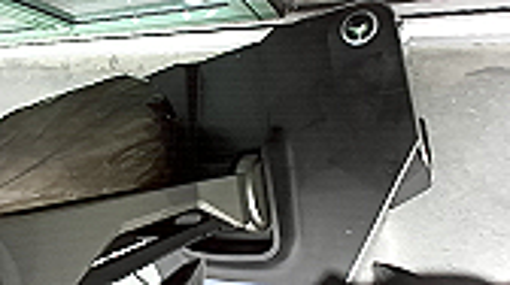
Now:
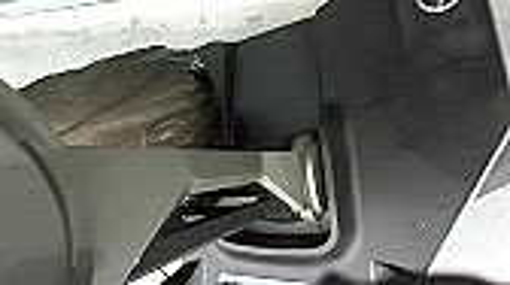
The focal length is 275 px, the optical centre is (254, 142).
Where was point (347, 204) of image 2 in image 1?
[288, 215]
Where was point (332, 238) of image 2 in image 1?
[274, 245]
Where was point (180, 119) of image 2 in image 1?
[140, 150]
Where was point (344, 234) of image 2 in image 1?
[286, 241]
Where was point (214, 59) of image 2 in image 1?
[177, 80]
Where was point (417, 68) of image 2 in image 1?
[343, 94]
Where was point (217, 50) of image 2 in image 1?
[180, 71]
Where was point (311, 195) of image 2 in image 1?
[251, 211]
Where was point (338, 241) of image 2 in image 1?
[280, 247]
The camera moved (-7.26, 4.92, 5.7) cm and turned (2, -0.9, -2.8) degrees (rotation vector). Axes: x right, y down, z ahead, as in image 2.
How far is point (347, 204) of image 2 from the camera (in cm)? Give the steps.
In image 1: (288, 215)
Lens distortion: small
With the camera's turn undone = (288, 215) rotated by (-2, 0.9, 2.8) degrees = (289, 227)
Disparity in x = 289 − 347 = -58 px
Pixels from centre = 289 − 254 = 35 px
Depth = (focal length × move right − pixels from centre × move ahead) / disparity = (275 × (-7.26) − 35 × 5.7) / (-58) = (-1996.5 − 199.5) / (-58) = -2196 / (-58) = 37.9 cm
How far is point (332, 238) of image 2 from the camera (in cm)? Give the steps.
In image 1: (274, 245)
Lens distortion: small
With the camera's turn undone = (274, 245) rotated by (-2, 0.9, 2.8) degrees = (273, 257)
Disparity in x = 273 − 332 = -59 px
Pixels from centre = 273 − 254 = 19 px
Depth = (focal length × move right − pixels from centre × move ahead) / disparity = (275 × (-7.26) − 19 × 5.7) / (-59) = (-1996.5 − 108.3) / (-59) = -2104.8 / (-59) = 35.7 cm
